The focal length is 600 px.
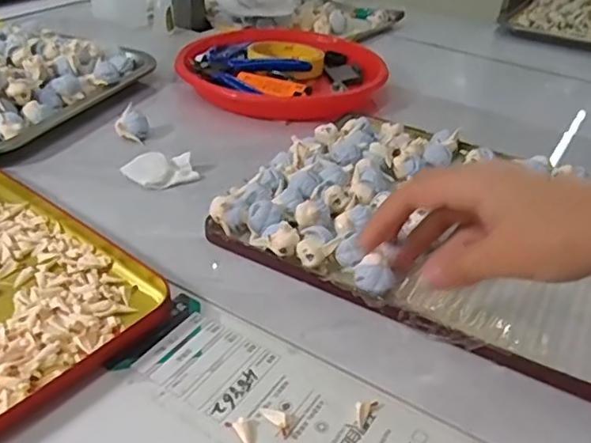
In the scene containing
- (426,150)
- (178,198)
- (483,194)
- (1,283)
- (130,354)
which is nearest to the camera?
(483,194)

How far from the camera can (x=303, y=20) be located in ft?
2.63

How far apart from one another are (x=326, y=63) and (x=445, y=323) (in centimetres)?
41.6

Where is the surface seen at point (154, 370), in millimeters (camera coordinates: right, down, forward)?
(-75, 79, 319)

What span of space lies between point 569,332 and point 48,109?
17.96 inches

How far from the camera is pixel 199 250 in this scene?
402 mm

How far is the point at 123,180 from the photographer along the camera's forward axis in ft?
1.53

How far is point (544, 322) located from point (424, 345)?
0.252 ft

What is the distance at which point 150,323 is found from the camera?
1.122ft

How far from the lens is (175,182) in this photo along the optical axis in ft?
1.54

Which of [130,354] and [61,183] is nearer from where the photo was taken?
[130,354]

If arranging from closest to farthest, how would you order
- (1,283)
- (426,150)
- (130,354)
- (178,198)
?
(130,354), (1,283), (178,198), (426,150)

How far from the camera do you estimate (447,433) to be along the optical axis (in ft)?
0.97

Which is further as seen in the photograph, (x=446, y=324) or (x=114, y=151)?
(x=114, y=151)

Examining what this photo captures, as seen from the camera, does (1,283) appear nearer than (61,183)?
Yes

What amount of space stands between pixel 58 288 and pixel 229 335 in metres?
0.11

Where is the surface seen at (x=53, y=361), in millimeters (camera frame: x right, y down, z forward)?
(-125, 72, 308)

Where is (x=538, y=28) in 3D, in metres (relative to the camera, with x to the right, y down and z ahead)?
(0.347, -0.275, 0.855)

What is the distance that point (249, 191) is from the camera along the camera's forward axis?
425 mm

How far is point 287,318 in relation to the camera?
353 millimetres

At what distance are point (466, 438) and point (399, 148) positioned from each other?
0.869 ft

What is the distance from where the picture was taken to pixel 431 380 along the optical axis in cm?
31.9

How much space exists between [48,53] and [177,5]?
24.3 centimetres
